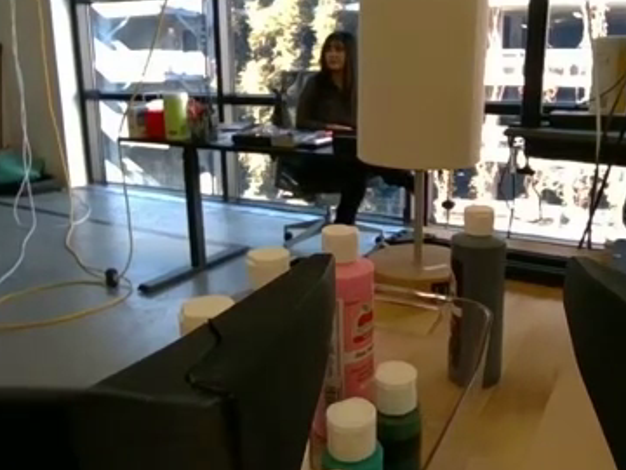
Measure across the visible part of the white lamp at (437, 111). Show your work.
Physical size: about 14.7 cm
Opposite edges: (359, 110), (482, 113)
Size in pixels = sqrt((482 - 359)^2 + (113 - 110)^2) = 123 px
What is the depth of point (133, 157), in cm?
441.4
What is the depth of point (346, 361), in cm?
41.4
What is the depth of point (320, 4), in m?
3.641
